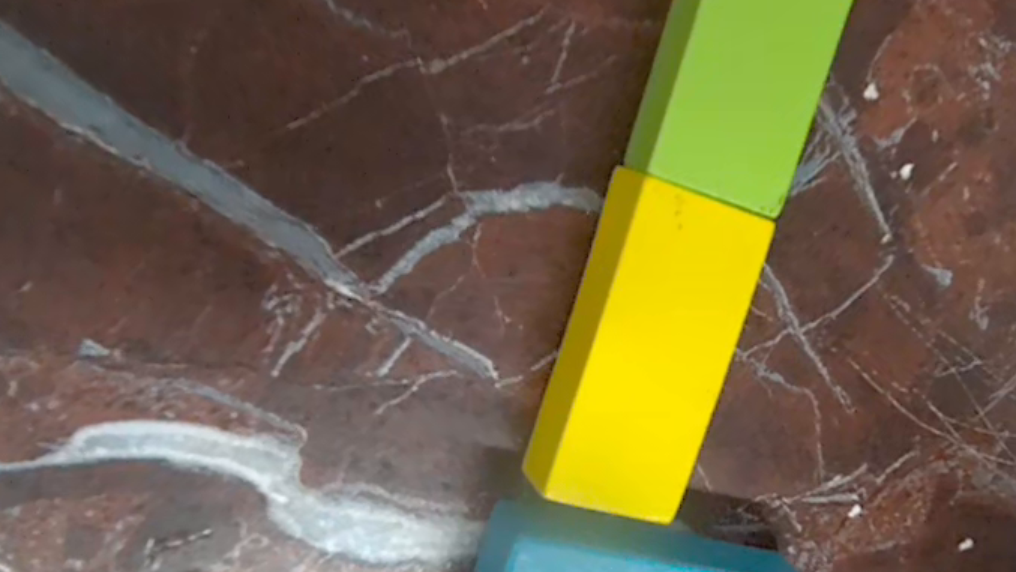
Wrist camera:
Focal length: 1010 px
Relative to the camera, the yellow block @ <677, 245> sits at a depth of 157 millimetres.
The true width of the yellow block @ <677, 245> is 27 millimetres.
Based on the photo, the length of the yellow block @ <677, 245> is estimated at 50 millimetres.
